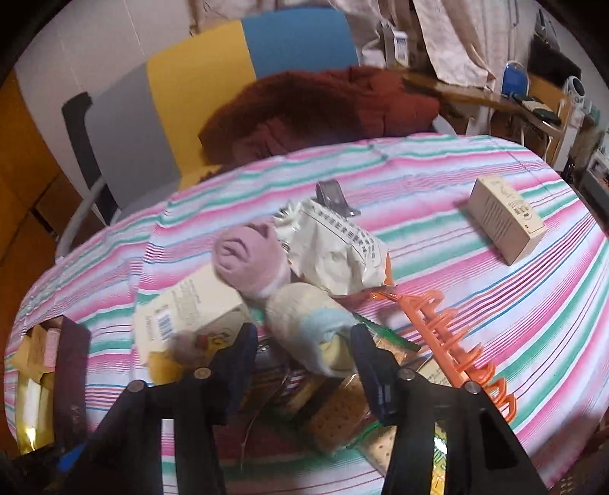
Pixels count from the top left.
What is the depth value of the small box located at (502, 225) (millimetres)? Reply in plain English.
From the viewpoint of this photo, the small box located at (502, 225) is 183 millimetres away.
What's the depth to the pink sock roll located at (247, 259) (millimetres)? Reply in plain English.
The estimated depth of the pink sock roll located at (247, 259) from the camera is 146 millimetres.
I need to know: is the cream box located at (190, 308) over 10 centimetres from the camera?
yep
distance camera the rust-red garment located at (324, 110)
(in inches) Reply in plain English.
The rust-red garment located at (324, 110) has a depth from the camera of 16.4 inches.
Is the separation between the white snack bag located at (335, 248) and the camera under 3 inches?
nope
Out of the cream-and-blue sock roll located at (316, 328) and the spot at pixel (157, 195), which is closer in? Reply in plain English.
Looking at the cream-and-blue sock roll located at (316, 328) and the spot at pixel (157, 195), what sits nearer the lens is the cream-and-blue sock roll located at (316, 328).
